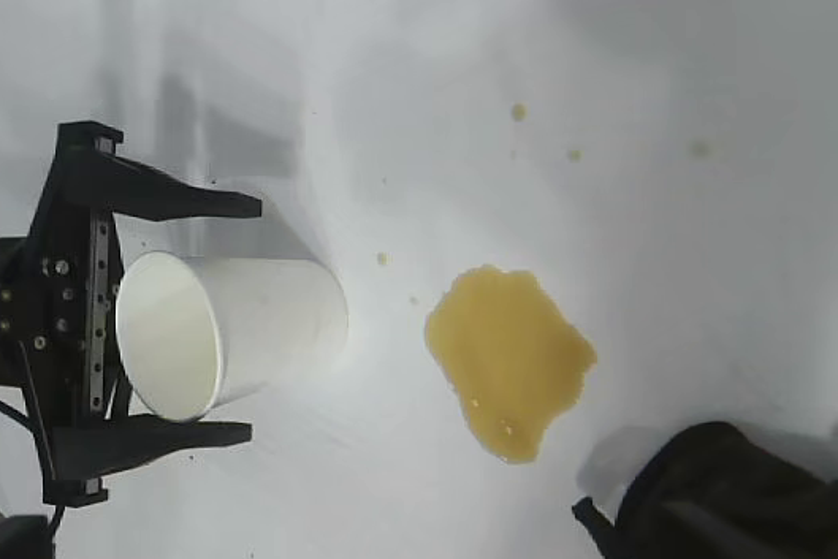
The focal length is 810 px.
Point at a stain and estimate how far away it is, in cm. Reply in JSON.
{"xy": [515, 363], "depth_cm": 30.1}
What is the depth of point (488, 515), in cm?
31.9
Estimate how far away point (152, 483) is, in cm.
49.4
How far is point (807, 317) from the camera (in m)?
0.232
